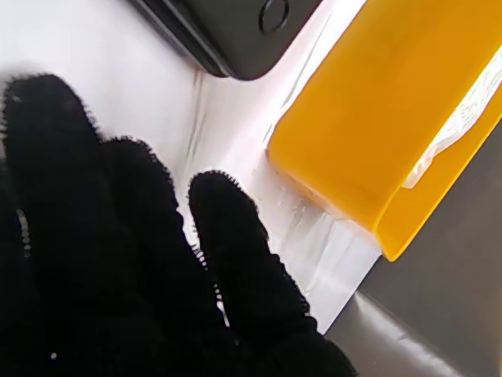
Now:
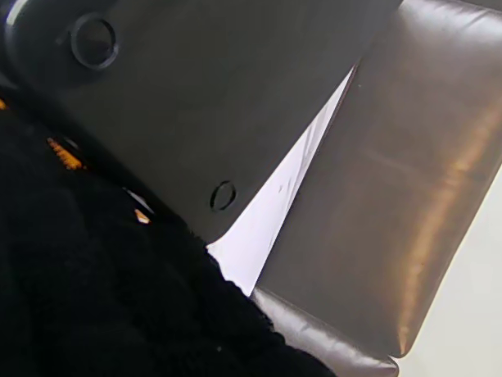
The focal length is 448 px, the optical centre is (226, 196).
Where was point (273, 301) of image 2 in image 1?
[374, 307]
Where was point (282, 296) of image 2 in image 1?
[385, 305]
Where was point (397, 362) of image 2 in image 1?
out of view
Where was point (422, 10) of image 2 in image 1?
out of view
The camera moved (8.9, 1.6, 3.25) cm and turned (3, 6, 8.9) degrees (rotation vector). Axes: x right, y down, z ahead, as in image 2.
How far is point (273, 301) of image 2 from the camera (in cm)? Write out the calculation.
In image 1: (374, 307)
Lens distortion: small
Corrected for the turn = (374, 307) rotated by (-3, -6, -8.9) degrees = (342, 308)
Shift in x = 342 - 273 = 69 px
Pixels from centre = 342 - 226 = 116 px
Depth = (focal length * move right - pixels from centre * move ahead) / shift = (448 * 8.9 - 116 * 3.25) / 69 = (3987.2 - 377) / 69 = 3610.2 / 69 = 52.3 cm
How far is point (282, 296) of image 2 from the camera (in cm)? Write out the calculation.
In image 1: (385, 305)
Lens distortion: small
Corrected for the turn = (385, 305) rotated by (-3, -6, -8.9) degrees = (352, 304)
Shift in x = 352 - 282 = 70 px
Pixels from centre = 352 - 226 = 126 px
Depth = (focal length * move right - pixels from centre * move ahead) / shift = (448 * 8.9 - 126 * 3.25) / 70 = (3987.2 - 409.5) / 70 = 3577.7 / 70 = 51.1 cm
